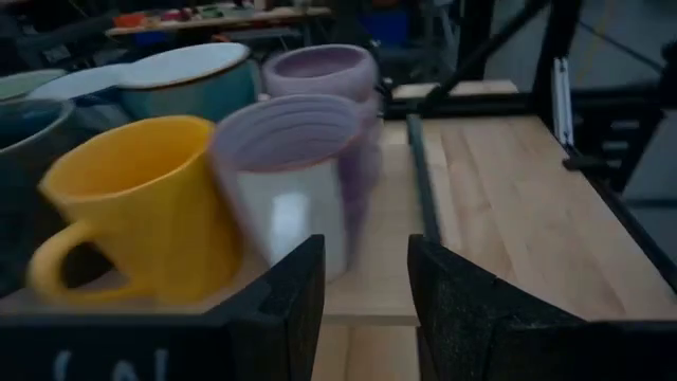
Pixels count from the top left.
| fingertips to the ribbed lavender mug at (286,143) along approach axis | 13.6 cm |
| pre-approach fingertip alignment for the ribbed lavender mug at (286,143) | left 4.8 cm and up 0.8 cm |
